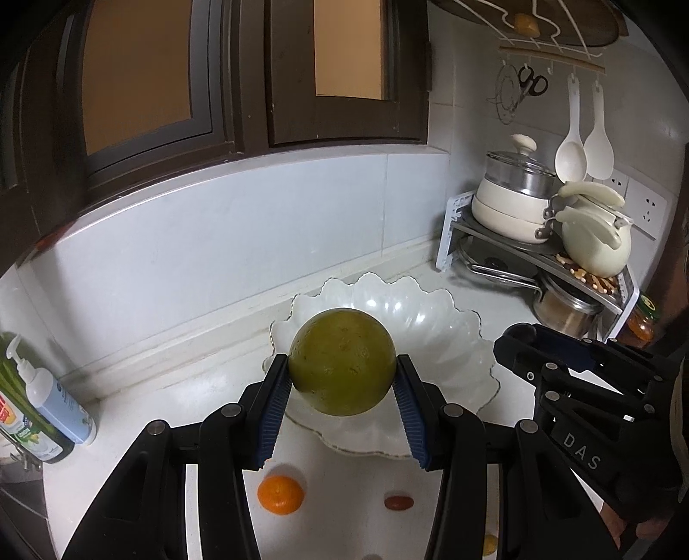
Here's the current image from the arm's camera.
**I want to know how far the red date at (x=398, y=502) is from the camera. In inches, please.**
Roughly 7.8in.

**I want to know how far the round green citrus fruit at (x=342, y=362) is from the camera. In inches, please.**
Roughly 3.8in.

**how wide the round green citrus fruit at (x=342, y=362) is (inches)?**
Roughly 1.8in.

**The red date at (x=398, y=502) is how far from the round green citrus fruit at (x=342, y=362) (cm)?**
Roughly 21.7cm.

